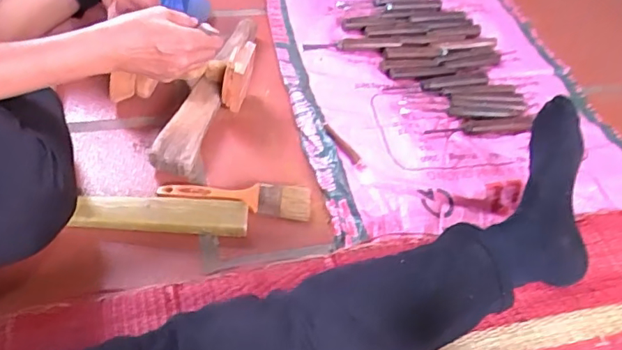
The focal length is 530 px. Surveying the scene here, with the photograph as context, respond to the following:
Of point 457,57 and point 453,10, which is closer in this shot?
point 457,57

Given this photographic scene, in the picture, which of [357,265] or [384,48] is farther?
[384,48]

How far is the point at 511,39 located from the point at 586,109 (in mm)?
179

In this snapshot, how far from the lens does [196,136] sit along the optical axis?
25.66 inches

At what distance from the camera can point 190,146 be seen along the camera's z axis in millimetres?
644

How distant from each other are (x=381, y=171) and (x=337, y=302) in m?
0.256

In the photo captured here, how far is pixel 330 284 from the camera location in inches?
19.14

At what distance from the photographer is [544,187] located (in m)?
0.571

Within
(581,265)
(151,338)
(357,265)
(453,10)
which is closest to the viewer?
(151,338)

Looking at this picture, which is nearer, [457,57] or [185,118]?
[185,118]

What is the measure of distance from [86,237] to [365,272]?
307mm

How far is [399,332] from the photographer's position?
1.569ft

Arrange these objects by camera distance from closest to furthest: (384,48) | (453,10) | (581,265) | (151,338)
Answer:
(151,338) < (581,265) < (384,48) < (453,10)

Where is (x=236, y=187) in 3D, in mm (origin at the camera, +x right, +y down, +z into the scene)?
(-92, 16, 649)

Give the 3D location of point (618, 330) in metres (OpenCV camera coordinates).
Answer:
(0.322, 0.163, 0.557)

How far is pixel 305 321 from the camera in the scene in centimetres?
43.9

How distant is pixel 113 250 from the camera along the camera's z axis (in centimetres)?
57.5

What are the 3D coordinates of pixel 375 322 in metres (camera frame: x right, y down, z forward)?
(0.057, 0.131, 0.471)

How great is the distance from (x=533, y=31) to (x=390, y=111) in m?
0.367

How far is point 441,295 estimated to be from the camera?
50.7 cm

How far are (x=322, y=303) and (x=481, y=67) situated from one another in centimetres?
54.9

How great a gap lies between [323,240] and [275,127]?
0.641 feet

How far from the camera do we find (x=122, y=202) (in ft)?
1.973
